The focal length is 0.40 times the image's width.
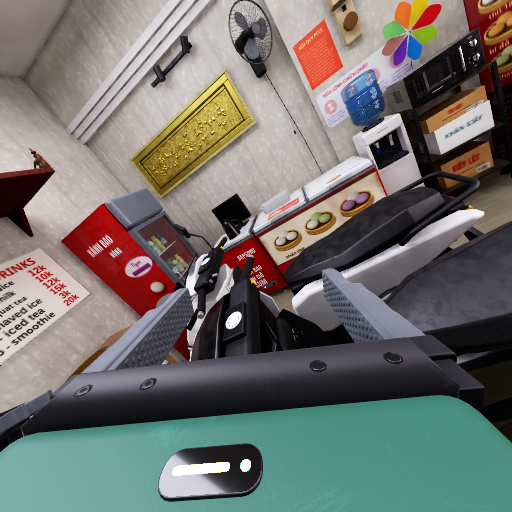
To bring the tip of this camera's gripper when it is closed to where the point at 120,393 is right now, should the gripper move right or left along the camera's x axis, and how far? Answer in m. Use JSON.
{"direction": "left", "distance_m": 0.039}

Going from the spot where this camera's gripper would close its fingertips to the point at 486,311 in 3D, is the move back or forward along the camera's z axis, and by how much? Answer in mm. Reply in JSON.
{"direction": "forward", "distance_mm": 321}

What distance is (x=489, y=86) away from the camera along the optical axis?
1.750m

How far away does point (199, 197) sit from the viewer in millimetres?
2718

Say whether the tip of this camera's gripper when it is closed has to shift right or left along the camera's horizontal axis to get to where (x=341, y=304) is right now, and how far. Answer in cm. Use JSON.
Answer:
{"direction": "right", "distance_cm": 5.2}

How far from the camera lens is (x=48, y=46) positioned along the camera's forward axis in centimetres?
210.9

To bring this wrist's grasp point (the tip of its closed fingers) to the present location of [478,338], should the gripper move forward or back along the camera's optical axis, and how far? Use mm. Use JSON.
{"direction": "forward", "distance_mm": 312}

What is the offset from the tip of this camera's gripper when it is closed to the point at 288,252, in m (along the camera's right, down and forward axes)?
(0.323, -0.065, 1.993)

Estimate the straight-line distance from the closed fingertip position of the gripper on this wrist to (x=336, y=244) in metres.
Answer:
0.951

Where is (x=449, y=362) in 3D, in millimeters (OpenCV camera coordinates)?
(62, 34, 70)

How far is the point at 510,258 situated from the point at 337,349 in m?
0.768

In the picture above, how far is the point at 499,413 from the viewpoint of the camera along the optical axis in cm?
66.3

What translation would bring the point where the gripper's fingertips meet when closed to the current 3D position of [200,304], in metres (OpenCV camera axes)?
(-0.224, 0.165, 0.699)

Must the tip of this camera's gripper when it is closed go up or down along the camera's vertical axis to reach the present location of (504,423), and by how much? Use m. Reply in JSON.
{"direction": "down", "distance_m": 0.487}

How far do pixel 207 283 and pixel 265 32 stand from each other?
218.4 centimetres

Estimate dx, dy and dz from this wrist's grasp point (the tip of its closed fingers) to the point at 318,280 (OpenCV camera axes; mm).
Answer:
(296, 86, 852)

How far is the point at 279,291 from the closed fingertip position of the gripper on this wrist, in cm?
240.6

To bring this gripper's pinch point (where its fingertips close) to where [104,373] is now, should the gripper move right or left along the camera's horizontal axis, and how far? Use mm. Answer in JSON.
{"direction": "left", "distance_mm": 51}

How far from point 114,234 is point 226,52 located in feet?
6.383

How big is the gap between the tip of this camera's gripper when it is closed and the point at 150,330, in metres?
0.086
